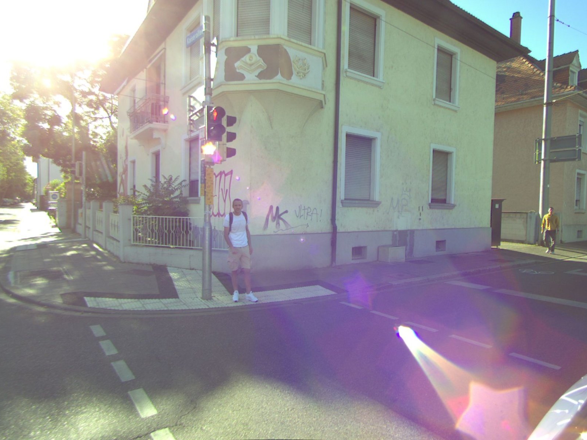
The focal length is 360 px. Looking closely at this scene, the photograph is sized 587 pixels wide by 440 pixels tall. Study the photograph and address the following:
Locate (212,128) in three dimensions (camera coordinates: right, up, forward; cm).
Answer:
(-131, 142, 582)

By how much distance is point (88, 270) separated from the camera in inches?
307

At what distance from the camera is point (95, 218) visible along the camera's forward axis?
45.2 ft

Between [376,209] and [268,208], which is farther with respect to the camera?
[376,209]

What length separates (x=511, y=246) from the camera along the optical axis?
593 inches

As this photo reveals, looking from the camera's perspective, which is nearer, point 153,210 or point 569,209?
point 153,210

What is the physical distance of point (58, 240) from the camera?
45.8 ft

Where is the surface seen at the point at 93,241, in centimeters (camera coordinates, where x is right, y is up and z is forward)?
(-736, -77, 1316)

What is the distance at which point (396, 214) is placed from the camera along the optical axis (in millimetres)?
11095

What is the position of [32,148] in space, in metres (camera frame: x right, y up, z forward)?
(-14.84, 3.92, 20.16)

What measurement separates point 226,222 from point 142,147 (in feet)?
36.1

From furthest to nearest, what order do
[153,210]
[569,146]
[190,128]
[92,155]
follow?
[92,155], [569,146], [153,210], [190,128]

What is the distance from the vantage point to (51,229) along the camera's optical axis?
20.1 meters

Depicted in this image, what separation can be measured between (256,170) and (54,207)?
23331 mm

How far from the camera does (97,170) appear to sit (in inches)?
901

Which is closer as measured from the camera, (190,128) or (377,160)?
(190,128)

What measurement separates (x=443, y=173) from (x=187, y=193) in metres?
8.64

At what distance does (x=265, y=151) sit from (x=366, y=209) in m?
3.63

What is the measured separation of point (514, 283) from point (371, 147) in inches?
190

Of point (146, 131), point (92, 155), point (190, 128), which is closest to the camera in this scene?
point (190, 128)

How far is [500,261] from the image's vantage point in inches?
438

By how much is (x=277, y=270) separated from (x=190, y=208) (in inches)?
154

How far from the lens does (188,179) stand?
11243mm
